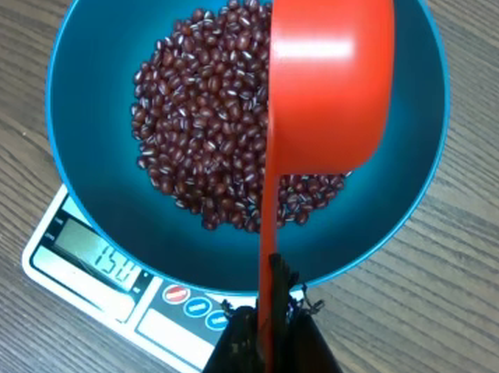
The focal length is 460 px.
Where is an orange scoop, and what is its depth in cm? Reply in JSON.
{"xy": [330, 42], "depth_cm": 10.2}
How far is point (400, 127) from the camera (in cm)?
22.2
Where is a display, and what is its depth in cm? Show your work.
Position in the image: (78, 242)
Edge pixels: (62, 231), (136, 278)
Apparent span = sqrt((136 - 62)^2 + (278 - 231)^2) = 88 px
True span: about 5.1 cm
Distance = focal length * true span / apparent span = 460 * 5.1 / 88 = 26.7 cm
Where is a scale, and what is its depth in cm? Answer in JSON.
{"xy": [168, 316], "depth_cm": 25.8}
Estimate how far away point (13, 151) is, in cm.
28.3
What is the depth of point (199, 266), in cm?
19.6
